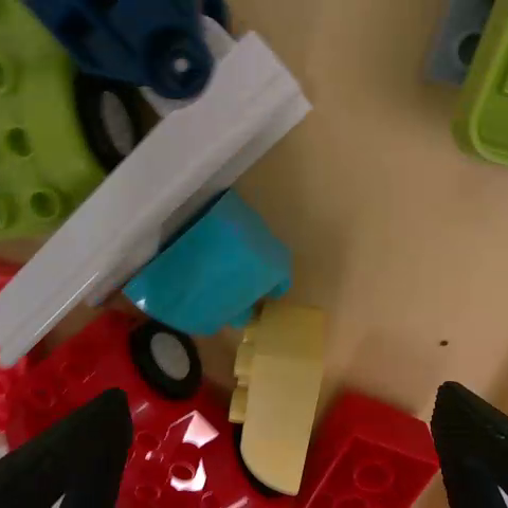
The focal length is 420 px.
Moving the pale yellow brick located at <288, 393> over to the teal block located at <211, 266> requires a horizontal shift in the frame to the left.
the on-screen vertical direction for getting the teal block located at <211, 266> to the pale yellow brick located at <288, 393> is down
